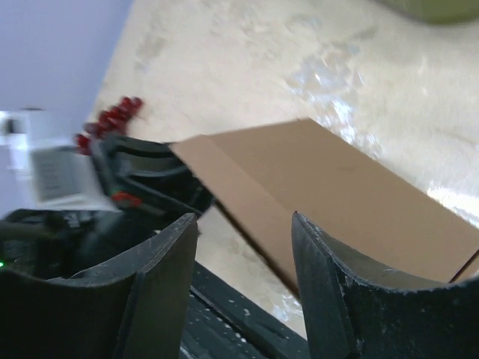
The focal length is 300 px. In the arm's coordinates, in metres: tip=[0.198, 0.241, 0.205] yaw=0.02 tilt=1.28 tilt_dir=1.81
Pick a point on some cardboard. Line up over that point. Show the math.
Cardboard: pixel (268, 172)
Going straight down, the gripper lands at: (268, 227)
Error right in the picture: about -0.018 m
Error up in the picture: about 0.047 m
Picture right, in the arm's axes = (cos(yaw), sin(yaw)) = (cos(0.02), sin(0.02)) = (1.000, 0.020)
Picture up, in the arm's axes = (-sin(yaw), cos(yaw)) = (-0.020, 1.000)
Move = error right * picture right + error up * picture up = -0.018 * (1.000, 0.020) + 0.047 * (-0.020, 1.000) = (-0.019, 0.047) m
Goal = tip + move = (0.198, 0.241) + (-0.019, 0.047) = (0.179, 0.288) m
Length of the move = sqrt((-0.019)^2 + 0.047^2) = 0.051 m
Lined up before moving (within 0.02 m)? 0.051 >= 0.02, so no
